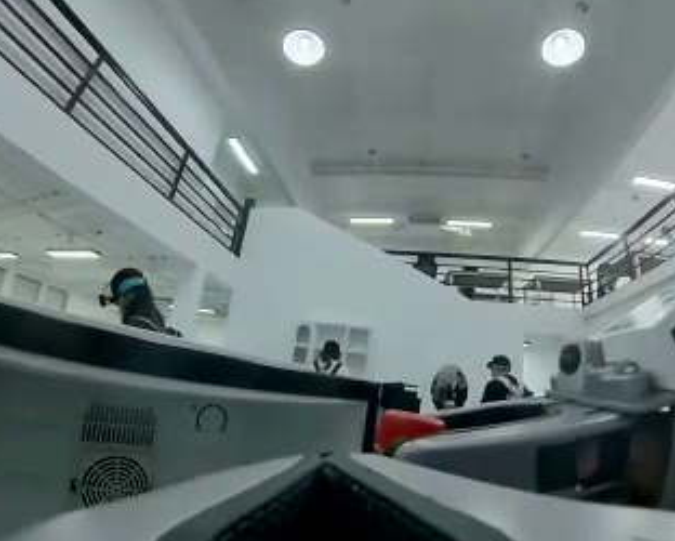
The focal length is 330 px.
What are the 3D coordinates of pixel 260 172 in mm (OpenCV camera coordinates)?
(-1532, -2004, 6353)

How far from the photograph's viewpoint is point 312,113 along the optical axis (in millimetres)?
5596

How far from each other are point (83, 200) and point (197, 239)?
1.588 m

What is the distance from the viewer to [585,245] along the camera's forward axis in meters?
7.327

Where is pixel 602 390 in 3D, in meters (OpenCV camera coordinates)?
(0.147, 0.063, 0.145)

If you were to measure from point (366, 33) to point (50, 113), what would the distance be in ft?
13.362

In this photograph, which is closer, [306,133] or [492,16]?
[492,16]

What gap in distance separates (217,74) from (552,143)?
5.714 metres

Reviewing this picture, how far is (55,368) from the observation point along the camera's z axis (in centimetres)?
13.9

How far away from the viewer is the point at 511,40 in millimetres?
3789

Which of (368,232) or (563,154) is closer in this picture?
(563,154)

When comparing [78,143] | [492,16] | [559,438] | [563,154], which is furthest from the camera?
[563,154]

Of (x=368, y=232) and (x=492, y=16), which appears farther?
(x=368, y=232)

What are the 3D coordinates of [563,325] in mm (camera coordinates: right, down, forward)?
(3792, 868, 4809)

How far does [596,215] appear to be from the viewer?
6.400 m

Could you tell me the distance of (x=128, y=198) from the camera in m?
2.719

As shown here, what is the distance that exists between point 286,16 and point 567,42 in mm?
3589

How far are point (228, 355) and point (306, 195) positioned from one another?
743.7 centimetres

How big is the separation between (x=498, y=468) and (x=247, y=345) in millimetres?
4450

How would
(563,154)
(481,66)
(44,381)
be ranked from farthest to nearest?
1. (563,154)
2. (481,66)
3. (44,381)

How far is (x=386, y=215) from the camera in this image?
8.422 m

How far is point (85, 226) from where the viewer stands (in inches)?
128.61

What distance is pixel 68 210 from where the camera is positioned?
292.9cm
